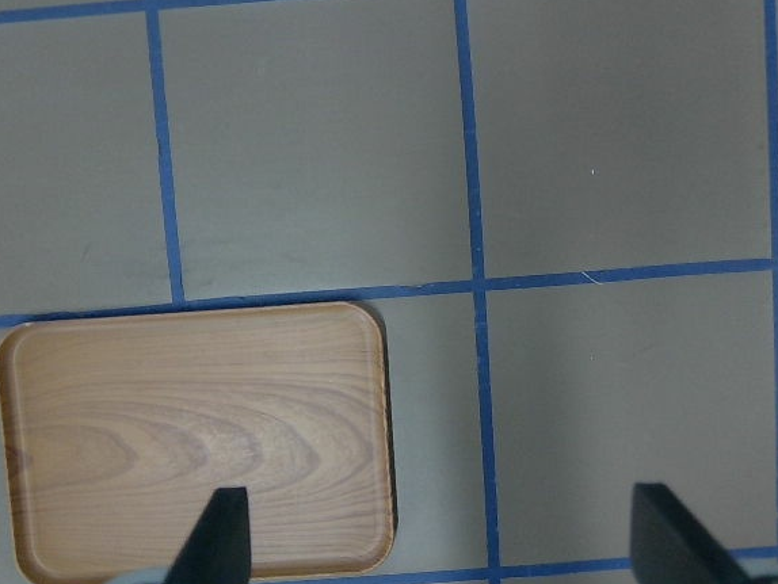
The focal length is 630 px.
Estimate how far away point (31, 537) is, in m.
0.518
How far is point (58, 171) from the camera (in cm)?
50.2
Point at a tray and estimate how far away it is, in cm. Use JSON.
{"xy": [134, 415], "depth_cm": 51.2}
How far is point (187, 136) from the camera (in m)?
0.501
